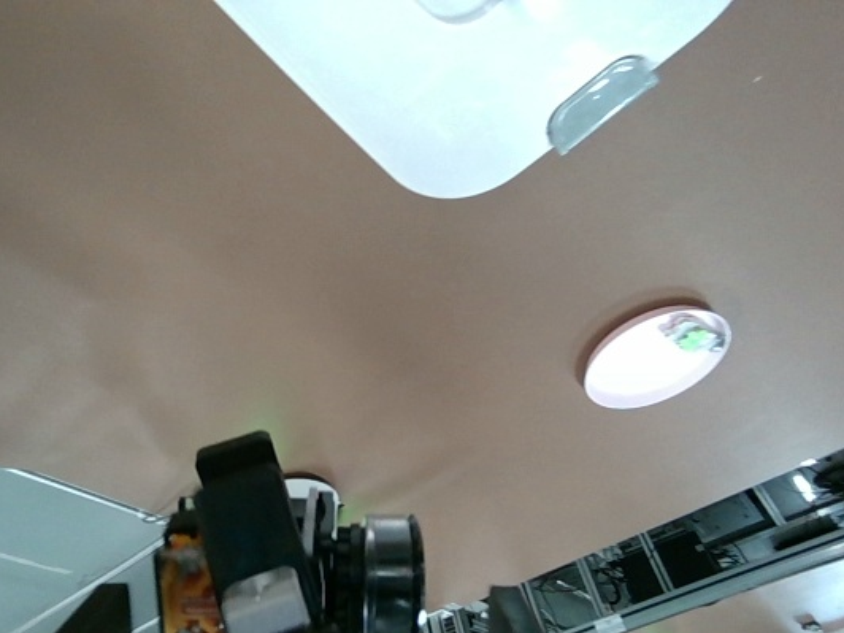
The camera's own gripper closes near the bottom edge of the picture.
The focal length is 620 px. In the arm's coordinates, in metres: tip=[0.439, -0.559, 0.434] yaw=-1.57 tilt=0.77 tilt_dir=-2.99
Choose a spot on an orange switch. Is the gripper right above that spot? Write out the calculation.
Orange switch: pixel (189, 597)
Where the gripper would land: (242, 36)
Gap right in the picture: about -0.058 m
Gap up in the picture: about -0.123 m
Picture right, in the arm's axes = (cos(yaw), sin(yaw)) = (cos(-1.57), sin(-1.57)) = (0.001, -1.000)
Picture up, in the arm's axes = (-sin(yaw), cos(yaw)) = (1.000, 0.001)
Move = gap right * picture right + gap up * picture up = -0.058 * (0.001, -1.000) + (-0.123) * (1.000, 0.001) = (-0.123, 0.058) m
Target = tip + move = (0.439, -0.559) + (-0.123, 0.058) = (0.316, -0.501) m
Distance to move = sqrt((-0.123)^2 + 0.058^2) = 0.136 m
Lined up (within 0.02 m)? 0.136 >= 0.02, so no
